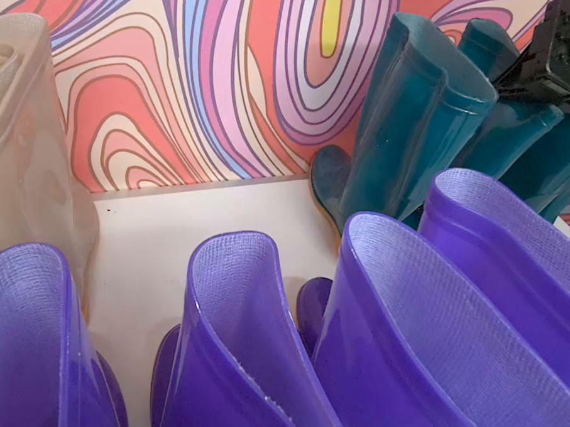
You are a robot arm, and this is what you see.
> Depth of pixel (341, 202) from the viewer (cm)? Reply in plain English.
That's 55.6 cm.
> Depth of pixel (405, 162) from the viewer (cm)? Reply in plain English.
That's 45.1 cm.
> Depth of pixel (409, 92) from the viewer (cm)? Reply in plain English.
That's 43.2 cm.
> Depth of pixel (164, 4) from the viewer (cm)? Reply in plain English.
That's 50.5 cm.
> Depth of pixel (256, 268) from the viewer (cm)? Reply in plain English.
That's 21.0 cm.
